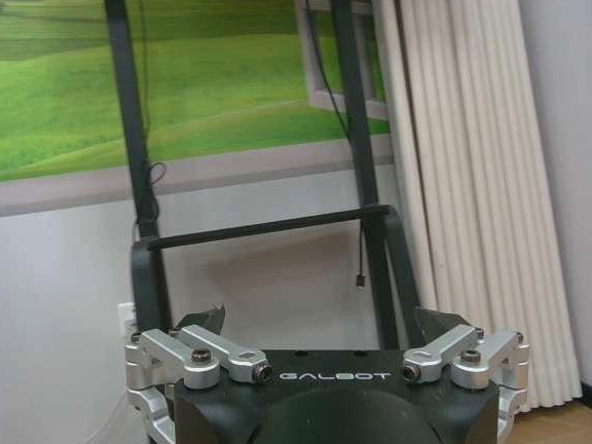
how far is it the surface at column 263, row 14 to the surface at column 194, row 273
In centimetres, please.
70.4 cm
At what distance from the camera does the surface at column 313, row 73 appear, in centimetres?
107.6 cm
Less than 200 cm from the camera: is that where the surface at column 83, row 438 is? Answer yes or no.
yes
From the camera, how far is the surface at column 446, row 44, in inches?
38.7 in
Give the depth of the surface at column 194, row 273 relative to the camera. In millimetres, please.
1039 mm
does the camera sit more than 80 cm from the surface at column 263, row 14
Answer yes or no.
yes
